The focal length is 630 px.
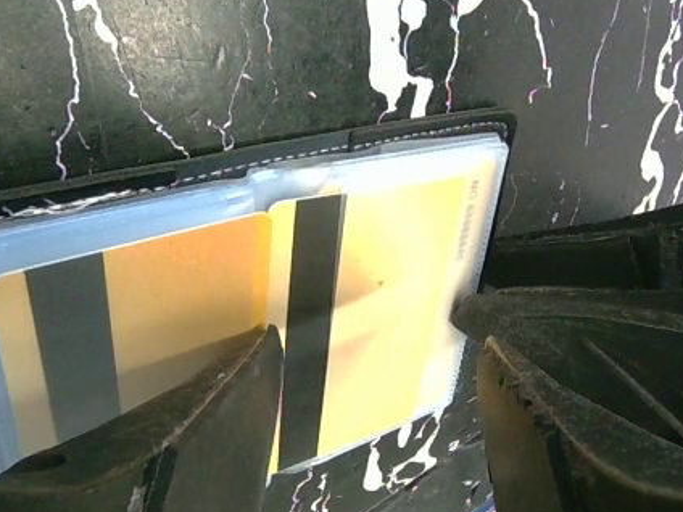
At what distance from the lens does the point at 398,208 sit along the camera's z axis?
0.153m

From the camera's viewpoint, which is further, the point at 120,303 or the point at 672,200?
the point at 672,200

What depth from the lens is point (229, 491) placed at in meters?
0.106

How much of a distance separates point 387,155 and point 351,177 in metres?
0.012

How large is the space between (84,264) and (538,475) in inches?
3.23

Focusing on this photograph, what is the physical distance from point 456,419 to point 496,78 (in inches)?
5.64

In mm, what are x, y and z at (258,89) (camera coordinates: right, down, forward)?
(-16, -33, 128)

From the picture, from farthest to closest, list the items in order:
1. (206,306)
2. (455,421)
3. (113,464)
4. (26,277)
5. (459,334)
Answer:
(455,421), (459,334), (206,306), (26,277), (113,464)

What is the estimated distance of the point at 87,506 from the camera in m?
0.057

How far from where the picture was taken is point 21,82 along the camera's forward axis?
102 mm

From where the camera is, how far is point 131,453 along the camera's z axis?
81 mm

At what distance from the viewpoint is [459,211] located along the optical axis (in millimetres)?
164

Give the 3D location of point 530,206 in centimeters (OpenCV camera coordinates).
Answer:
(6.5, -1.7, 21.2)

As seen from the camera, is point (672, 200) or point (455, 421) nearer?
point (455, 421)

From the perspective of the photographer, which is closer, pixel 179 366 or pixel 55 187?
pixel 55 187

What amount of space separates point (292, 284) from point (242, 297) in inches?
0.50

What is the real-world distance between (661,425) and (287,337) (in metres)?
0.097

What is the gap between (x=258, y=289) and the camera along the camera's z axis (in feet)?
0.457

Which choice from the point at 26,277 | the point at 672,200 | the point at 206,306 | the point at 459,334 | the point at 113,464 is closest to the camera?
the point at 113,464

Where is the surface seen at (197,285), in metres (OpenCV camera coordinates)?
(-0.029, 0.006, 0.129)

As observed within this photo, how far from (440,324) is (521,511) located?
0.293 feet

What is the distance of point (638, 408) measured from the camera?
15.6cm

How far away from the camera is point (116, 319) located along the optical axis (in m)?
0.121
